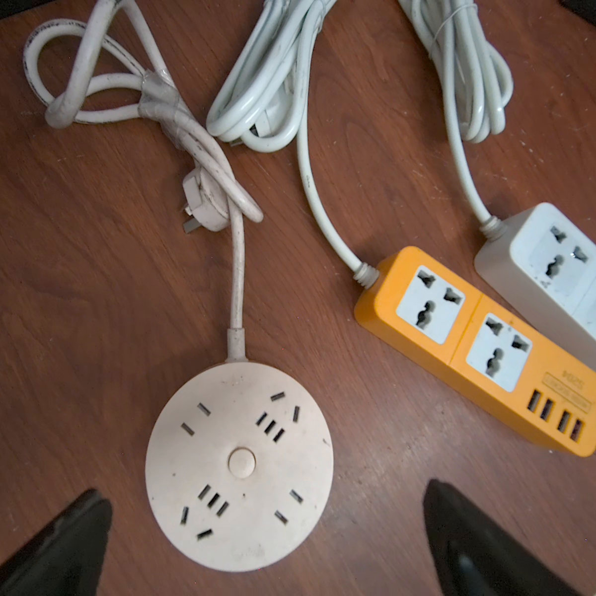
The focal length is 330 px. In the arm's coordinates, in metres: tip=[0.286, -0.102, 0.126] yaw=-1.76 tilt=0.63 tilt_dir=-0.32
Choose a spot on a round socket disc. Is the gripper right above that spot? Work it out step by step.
Round socket disc: at (240, 465)
Spot straight below the gripper: (256, 429)
Gap right in the image ≈ -0.009 m
Gap up in the image ≈ -0.017 m
Image right, in the arm's axes = (cos(yaw), sin(yaw)) = (cos(-1.76), sin(-1.76)) = (-0.188, -0.982)
Image up, in the arm's axes = (-sin(yaw), cos(yaw)) = (0.982, -0.188)
Move = gap right * image right + gap up * image up = -0.009 * (-0.188, -0.982) + (-0.017) * (0.982, -0.188) = (-0.015, 0.012) m
New position = tip + move = (0.286, -0.102) + (-0.015, 0.012) = (0.271, -0.090) m
Distance to move = sqrt((-0.015)^2 + 0.012^2) = 0.019 m
Lined up (within 0.02 m)? 0.019 < 0.02, so yes
